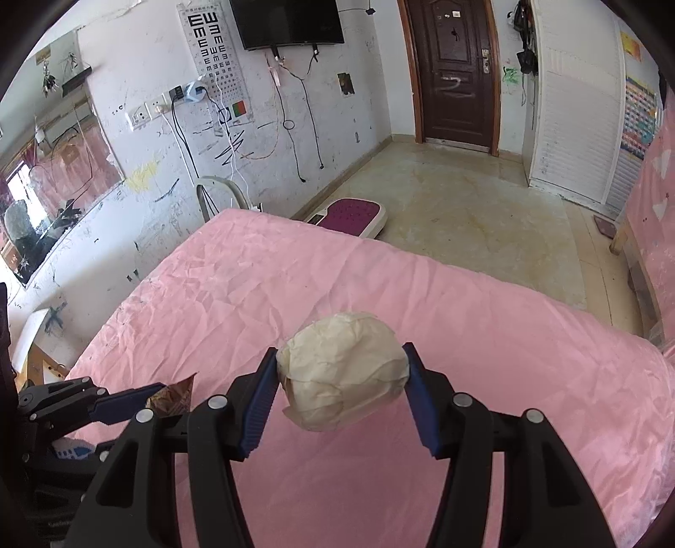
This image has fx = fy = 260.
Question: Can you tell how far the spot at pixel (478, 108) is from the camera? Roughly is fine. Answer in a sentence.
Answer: Along the camera's viewing axis, the spot at pixel (478, 108) is 1794mm out.

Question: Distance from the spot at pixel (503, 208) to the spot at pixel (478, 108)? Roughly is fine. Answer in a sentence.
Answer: Taking depth into account, the spot at pixel (478, 108) and the spot at pixel (503, 208) are 1265mm apart.

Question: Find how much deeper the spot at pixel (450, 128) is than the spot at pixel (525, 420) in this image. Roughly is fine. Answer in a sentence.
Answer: From the camera, the spot at pixel (450, 128) is more distant than the spot at pixel (525, 420) by 2044mm.

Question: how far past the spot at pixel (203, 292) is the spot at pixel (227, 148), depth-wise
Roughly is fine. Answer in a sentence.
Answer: The spot at pixel (227, 148) sits deeper in the scene than the spot at pixel (203, 292), by 774mm.

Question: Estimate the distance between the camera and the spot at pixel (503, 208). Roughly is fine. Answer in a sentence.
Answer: In this image, the depth of the spot at pixel (503, 208) is roughly 1448mm.

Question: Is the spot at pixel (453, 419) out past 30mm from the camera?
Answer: yep

